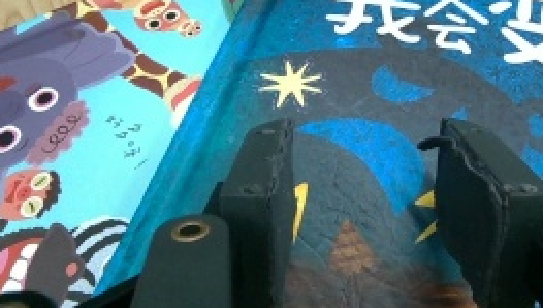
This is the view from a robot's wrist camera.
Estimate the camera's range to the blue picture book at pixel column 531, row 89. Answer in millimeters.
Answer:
It's roughly 118 mm from the lens.
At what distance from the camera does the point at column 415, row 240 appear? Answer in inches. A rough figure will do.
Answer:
4 in from the camera.
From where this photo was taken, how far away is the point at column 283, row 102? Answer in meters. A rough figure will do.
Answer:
0.13 m, roughly.
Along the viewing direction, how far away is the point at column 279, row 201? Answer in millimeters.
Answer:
Somewhere near 78 mm.
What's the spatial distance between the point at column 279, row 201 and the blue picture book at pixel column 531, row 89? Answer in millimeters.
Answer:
Looks like 87 mm.
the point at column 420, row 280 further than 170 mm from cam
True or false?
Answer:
False.
